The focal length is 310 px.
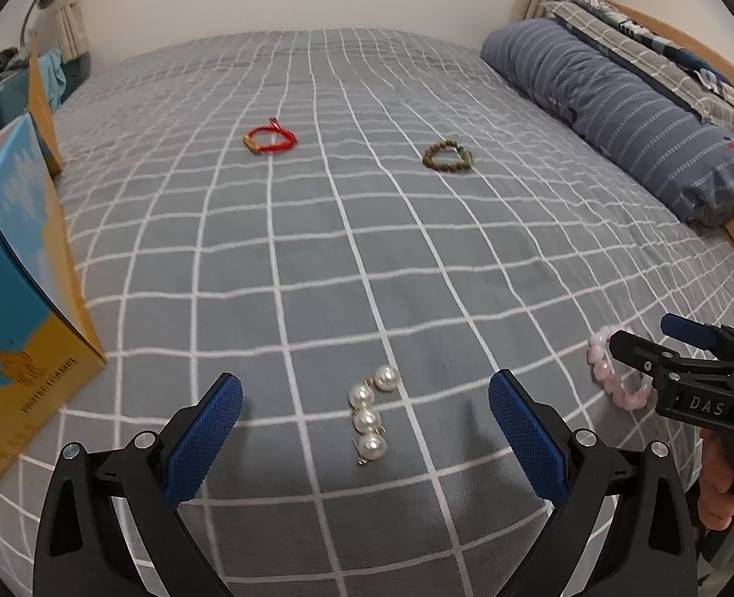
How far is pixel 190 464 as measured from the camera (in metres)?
0.067

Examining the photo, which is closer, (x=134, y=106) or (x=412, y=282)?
(x=412, y=282)

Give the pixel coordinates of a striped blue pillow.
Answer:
(626, 115)

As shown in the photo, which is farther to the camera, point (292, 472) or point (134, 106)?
point (134, 106)

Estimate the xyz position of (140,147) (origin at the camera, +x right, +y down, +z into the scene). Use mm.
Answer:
(-280, -186, 268)

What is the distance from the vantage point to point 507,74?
0.705m

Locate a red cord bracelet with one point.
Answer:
[270,138]

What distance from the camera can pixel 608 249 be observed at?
23.8 centimetres

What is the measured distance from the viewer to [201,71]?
534 millimetres

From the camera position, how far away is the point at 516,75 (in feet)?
2.175

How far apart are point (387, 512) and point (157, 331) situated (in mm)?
145

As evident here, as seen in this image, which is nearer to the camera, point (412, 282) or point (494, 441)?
point (494, 441)

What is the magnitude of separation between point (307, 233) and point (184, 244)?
0.276 feet

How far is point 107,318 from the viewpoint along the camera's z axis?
0.440ft

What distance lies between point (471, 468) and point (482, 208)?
19.6 cm

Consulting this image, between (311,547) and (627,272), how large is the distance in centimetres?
33.9

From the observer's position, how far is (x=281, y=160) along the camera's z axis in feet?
0.824

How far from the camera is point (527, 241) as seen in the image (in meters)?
0.219

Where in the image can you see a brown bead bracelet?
(448, 155)

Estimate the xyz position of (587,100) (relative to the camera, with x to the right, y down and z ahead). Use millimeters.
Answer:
(514, -457, 459)
